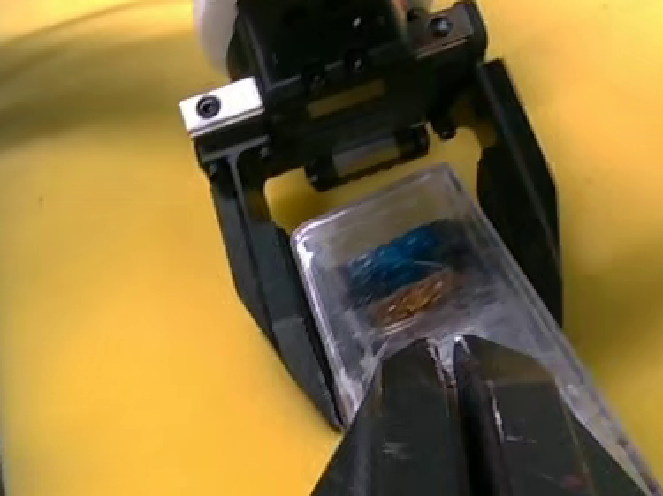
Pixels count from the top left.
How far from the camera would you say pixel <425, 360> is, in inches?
3.3 in.

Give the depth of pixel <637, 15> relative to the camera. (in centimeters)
23.5 cm.

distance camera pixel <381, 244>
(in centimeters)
14.8 cm.

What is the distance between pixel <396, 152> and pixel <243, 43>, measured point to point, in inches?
2.0 in.

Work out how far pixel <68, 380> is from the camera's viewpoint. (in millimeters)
182 mm.

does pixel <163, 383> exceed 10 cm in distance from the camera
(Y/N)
Y.

